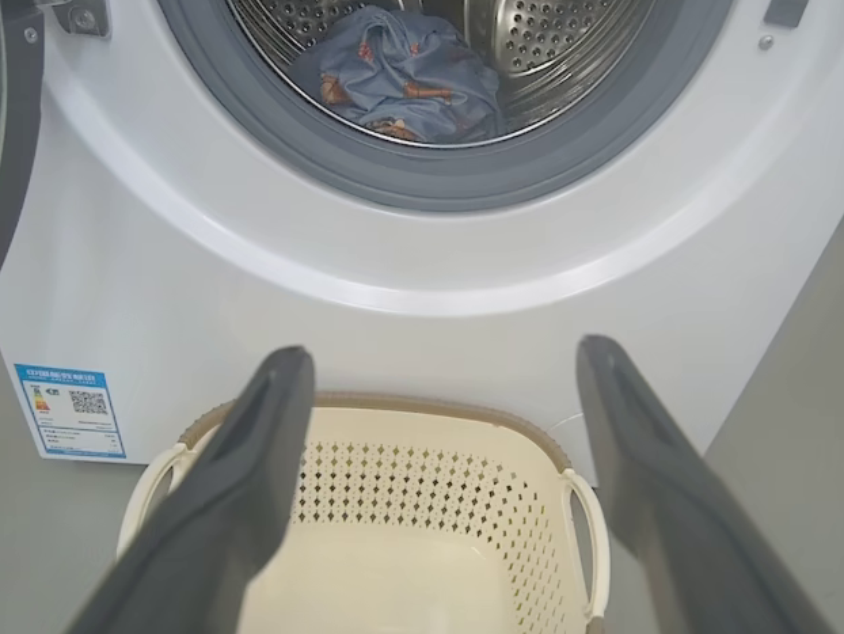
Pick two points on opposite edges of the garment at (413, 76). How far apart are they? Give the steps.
Real size ≈ 16.0 cm
Endpoints: (305, 53), (495, 95)
Size in the image = sqrt((495 - 305)^2 + (95 - 53)^2) = 195 px
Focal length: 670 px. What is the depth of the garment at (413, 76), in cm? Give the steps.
Distance = focal length * real size / size in the image = 670 * 16.0 / 195 = 55.0 cm
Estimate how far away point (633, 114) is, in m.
0.42
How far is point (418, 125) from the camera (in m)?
0.53
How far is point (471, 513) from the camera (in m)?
0.56
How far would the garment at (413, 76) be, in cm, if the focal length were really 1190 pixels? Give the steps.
Distance = focal length * real size / size in the image = 1190 * 16.0 / 195 = 97.6 cm
